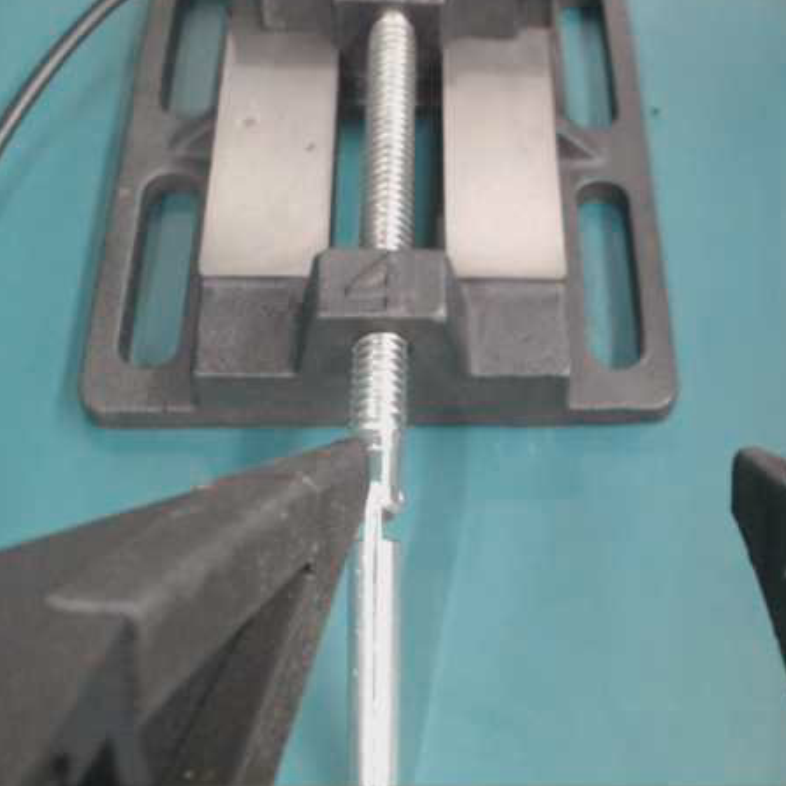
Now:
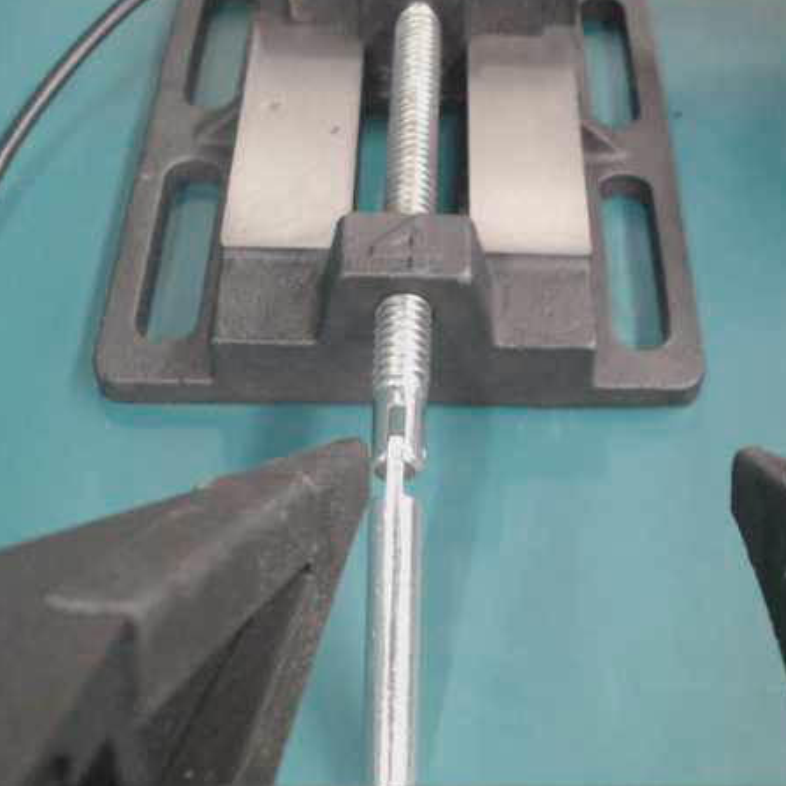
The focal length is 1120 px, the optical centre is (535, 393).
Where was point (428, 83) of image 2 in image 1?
[402, 102]
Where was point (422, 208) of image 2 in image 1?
[398, 239]
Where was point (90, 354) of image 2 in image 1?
[74, 379]
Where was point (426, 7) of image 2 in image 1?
[400, 18]
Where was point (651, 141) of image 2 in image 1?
[628, 146]
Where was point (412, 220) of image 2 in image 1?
[387, 257]
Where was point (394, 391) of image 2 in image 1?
[372, 435]
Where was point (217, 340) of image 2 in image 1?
[198, 373]
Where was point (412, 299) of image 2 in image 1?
[388, 338]
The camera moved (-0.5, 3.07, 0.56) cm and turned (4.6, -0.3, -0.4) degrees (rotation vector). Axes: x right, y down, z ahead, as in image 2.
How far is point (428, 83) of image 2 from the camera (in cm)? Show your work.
Match in image 1: (402, 102)
Lens distortion: small
Corrected for the turn = (402, 102) rotated by (-4.6, 0.3, 0.4) degrees = (412, 195)
Shift in y = 195 - 83 = 112 px
Pixels from centre = 195 - 393 = -198 px
Depth = (focal length * move down - pixels from centre * move ahead) / shift = (1120 * 3.07 - (-198) * 0.56) / 112 = (3438.4 - (-110.88)) / 112 = 3549.28 / 112 = 31.7 cm
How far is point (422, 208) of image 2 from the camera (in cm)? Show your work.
Match in image 1: (398, 239)
Lens distortion: small
Corrected for the turn = (398, 239) rotated by (-4.6, 0.3, 0.4) degrees = (406, 329)
Shift in y = 329 - 208 = 121 px
Pixels from centre = 329 - 393 = -64 px
Depth = (focal length * move down - pixels from centre * move ahead) / shift = (1120 * 3.07 - (-64) * 0.56) / 121 = (3438.4 - (-35.84)) / 121 = 3474.24 / 121 = 28.7 cm
